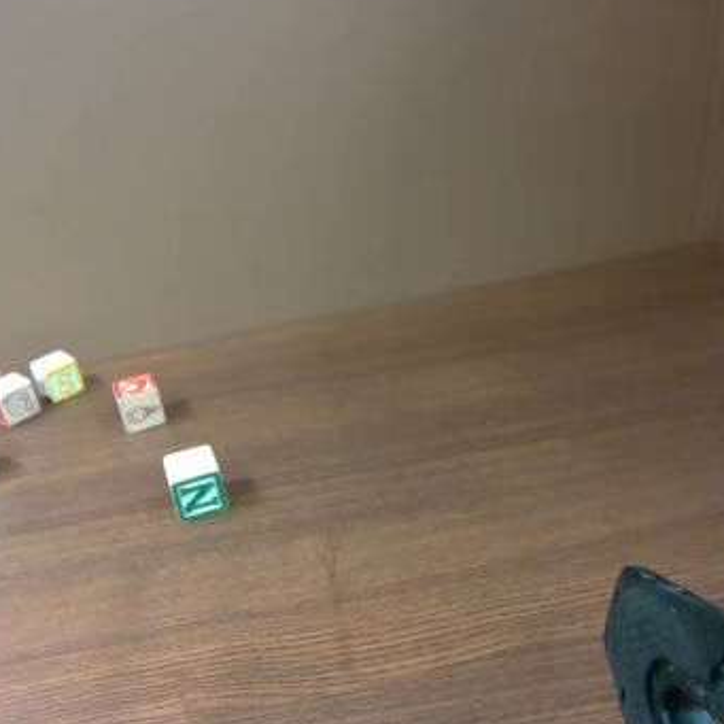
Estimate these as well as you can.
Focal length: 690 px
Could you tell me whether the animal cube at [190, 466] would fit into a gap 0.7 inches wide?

no

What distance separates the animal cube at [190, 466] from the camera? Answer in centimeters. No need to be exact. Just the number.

41

